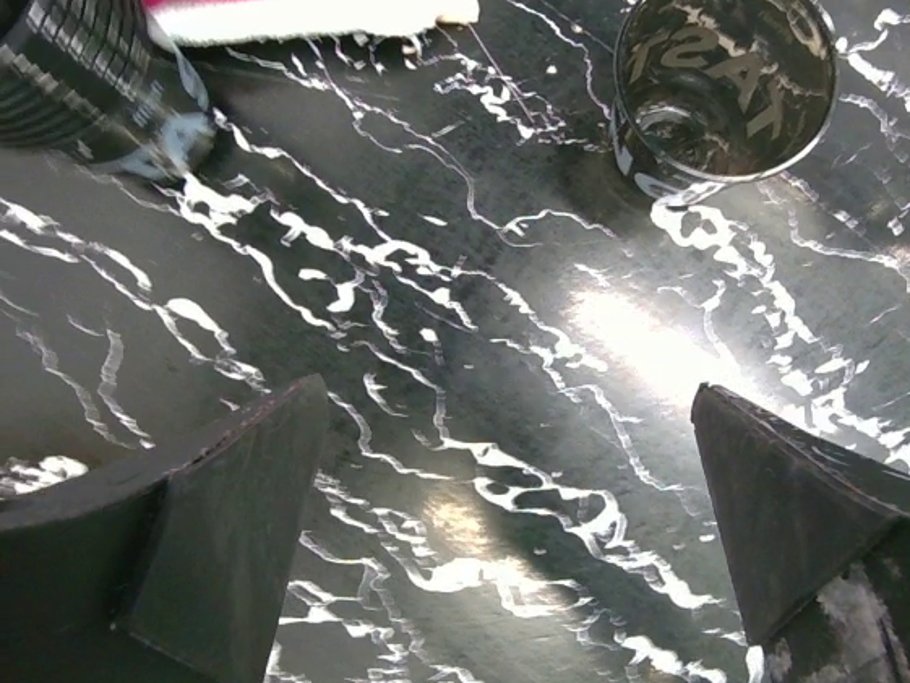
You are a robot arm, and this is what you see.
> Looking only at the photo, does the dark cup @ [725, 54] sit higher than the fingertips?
Yes.
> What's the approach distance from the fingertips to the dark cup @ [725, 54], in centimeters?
~20.2 cm.
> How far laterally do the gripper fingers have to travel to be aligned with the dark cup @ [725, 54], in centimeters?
Right by 9.6 cm.
